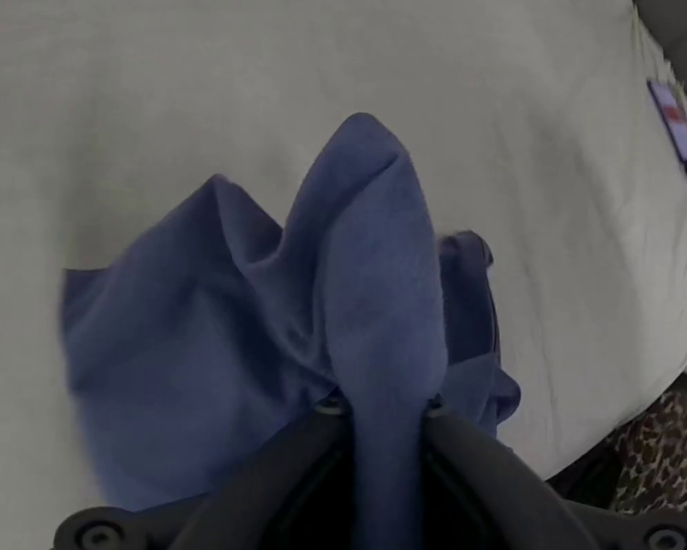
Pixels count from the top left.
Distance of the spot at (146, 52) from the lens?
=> around 23.5 cm
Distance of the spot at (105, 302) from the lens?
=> around 18.4 cm
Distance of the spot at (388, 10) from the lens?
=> around 32.3 cm
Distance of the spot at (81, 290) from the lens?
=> around 18.9 cm
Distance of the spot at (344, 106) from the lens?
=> around 27.6 cm
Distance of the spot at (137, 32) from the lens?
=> around 23.5 cm
